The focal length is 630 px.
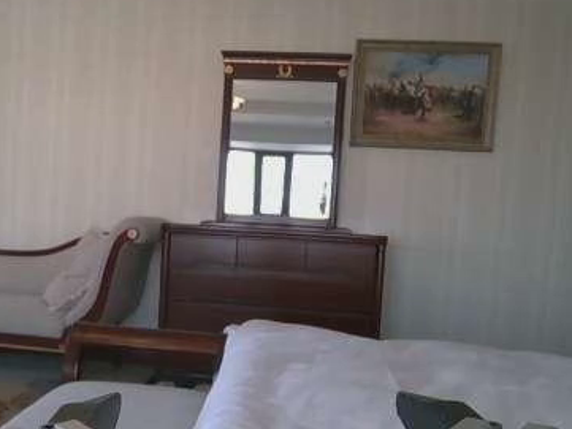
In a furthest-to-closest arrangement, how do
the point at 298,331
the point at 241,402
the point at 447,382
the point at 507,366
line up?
the point at 298,331 > the point at 507,366 > the point at 447,382 > the point at 241,402

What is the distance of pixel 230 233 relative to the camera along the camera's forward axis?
10.524 feet

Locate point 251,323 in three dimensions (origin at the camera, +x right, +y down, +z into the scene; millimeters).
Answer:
(-102, 315, 1774)

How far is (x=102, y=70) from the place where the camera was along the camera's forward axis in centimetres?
370.7

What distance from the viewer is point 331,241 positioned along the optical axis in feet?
10.52

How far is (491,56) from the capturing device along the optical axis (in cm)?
367.9

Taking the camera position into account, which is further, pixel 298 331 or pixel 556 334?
pixel 556 334

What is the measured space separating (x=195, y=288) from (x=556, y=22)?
97.49 inches

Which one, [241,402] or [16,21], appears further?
[16,21]

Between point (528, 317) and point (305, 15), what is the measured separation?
2.15 m

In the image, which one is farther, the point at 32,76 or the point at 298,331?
the point at 32,76

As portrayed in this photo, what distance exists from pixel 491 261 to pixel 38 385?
2.57 m

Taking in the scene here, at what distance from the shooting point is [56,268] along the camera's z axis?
11.566 ft

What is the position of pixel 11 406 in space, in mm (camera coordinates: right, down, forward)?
(-1235, 863, 2650)

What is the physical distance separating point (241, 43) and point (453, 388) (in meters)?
2.92

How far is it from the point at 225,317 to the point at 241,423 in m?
2.30

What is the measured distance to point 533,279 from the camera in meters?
3.66

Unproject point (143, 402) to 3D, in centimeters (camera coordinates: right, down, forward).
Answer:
(-35.1, 46.4, 148.1)

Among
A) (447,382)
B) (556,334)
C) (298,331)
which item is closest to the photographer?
(447,382)

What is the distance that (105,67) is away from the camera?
3.71m

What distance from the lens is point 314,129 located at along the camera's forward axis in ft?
11.99

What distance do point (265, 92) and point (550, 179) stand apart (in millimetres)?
1676

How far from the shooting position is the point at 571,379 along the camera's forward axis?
1342 mm
